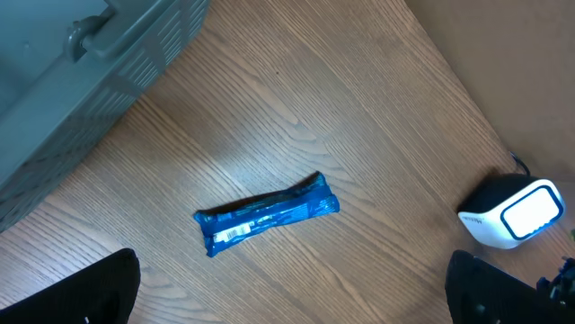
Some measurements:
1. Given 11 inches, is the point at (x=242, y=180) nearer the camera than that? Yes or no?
No.
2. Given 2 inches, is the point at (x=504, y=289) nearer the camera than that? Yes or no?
No.
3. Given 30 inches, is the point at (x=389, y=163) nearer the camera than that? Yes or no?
Yes.
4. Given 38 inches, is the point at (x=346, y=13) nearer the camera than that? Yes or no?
Yes.
